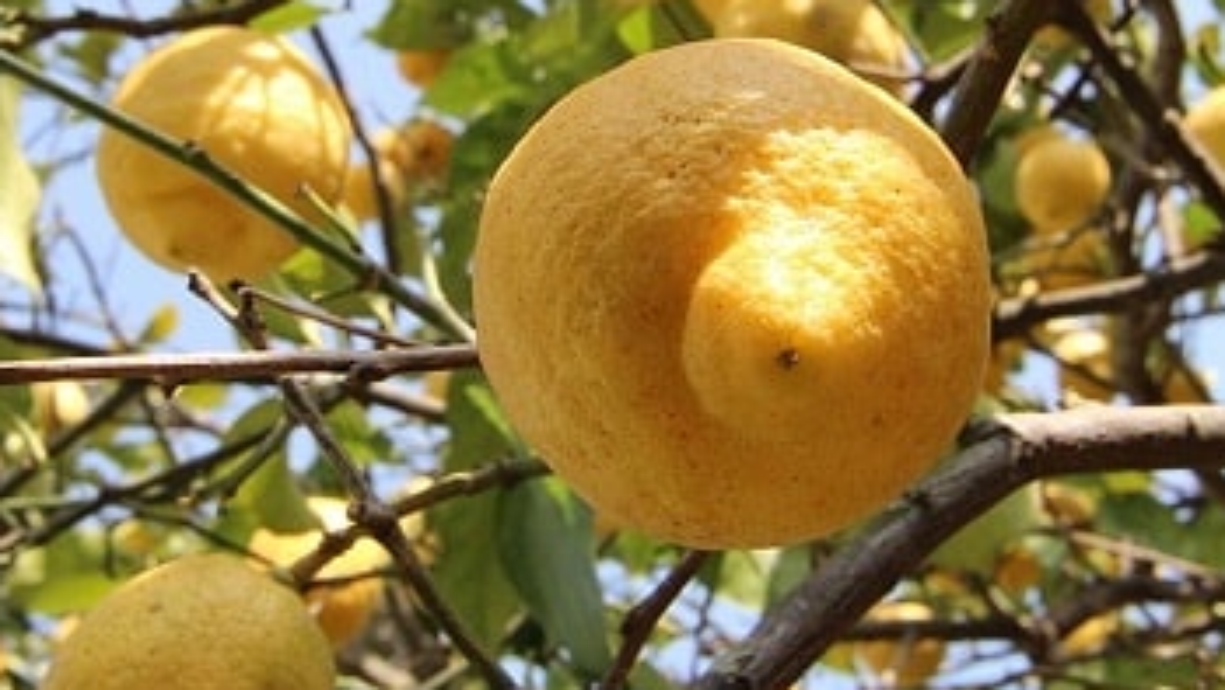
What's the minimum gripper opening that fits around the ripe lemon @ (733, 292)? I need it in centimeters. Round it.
7

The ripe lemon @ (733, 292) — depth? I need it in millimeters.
313

